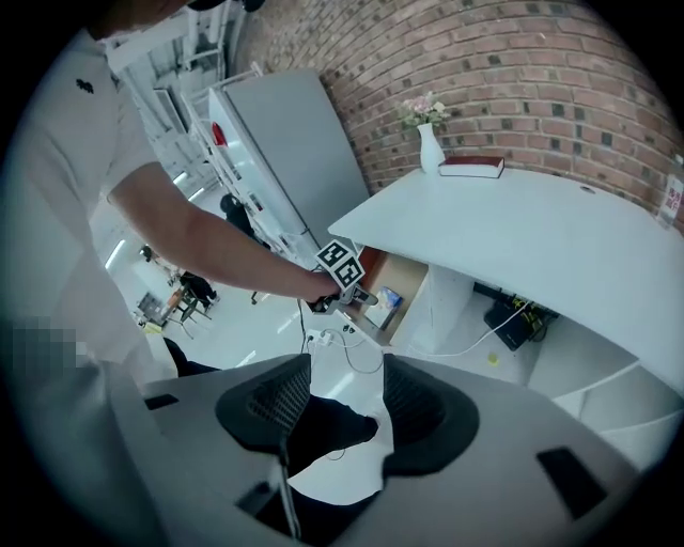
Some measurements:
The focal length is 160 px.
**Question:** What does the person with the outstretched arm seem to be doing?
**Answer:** Reaching into an open drawer

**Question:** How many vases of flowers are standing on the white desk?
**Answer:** There is one vase of flowers on the desk.

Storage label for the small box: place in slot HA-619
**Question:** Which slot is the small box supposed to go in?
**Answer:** The small box should go in slot HA-619.

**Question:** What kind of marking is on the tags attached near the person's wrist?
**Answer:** The tags have black and white square patterns, like coded markers.

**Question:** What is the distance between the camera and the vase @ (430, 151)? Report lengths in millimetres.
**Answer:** approximately 531 mm

